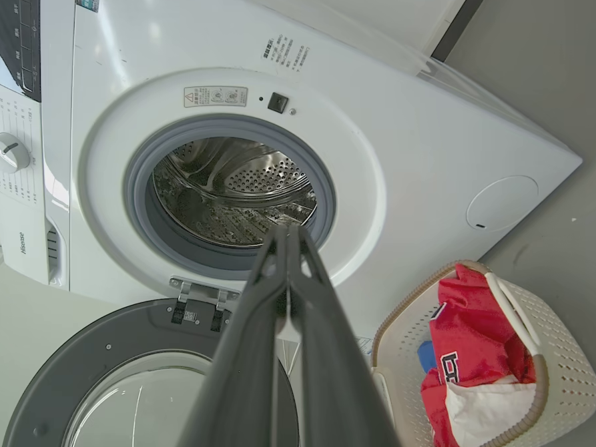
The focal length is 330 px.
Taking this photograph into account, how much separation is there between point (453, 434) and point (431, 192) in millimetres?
361

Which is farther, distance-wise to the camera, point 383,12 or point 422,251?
point 383,12

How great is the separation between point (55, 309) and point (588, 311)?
62.45 inches

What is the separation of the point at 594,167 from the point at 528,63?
0.29m

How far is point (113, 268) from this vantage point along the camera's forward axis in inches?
23.77

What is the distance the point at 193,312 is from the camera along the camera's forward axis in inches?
24.84

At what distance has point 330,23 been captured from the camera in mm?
461

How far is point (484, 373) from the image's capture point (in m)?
0.47

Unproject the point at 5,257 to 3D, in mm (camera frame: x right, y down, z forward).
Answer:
(-557, 66, 589)

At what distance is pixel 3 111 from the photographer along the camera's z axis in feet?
1.36

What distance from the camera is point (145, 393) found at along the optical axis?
0.55 meters

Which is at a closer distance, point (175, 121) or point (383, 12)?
point (175, 121)

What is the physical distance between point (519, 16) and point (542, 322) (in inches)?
27.01

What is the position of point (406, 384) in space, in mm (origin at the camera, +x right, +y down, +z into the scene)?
(199, 296, 616)

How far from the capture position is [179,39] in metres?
0.36

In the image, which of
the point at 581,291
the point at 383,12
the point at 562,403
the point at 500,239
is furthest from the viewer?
the point at 383,12

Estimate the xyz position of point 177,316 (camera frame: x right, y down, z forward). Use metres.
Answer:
(-0.230, 0.175, 0.615)

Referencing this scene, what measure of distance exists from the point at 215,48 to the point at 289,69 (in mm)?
88

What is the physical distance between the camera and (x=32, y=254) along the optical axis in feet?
1.91

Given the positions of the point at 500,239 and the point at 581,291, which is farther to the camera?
the point at 500,239

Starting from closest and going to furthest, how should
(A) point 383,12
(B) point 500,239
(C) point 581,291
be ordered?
1. (C) point 581,291
2. (B) point 500,239
3. (A) point 383,12

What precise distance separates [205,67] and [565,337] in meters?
0.56

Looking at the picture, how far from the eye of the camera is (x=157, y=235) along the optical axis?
57.6 cm
